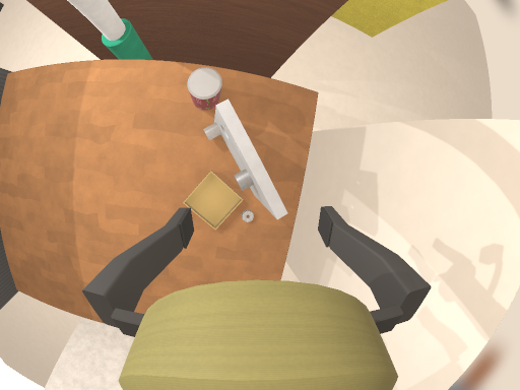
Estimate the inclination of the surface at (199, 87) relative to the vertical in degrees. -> 90
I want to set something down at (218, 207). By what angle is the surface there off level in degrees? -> 0
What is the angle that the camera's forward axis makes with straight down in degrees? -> 17
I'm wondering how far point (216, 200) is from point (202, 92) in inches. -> 10.3
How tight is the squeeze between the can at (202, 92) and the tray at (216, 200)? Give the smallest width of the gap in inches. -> 5.7
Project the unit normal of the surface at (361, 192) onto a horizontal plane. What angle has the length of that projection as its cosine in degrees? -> 0
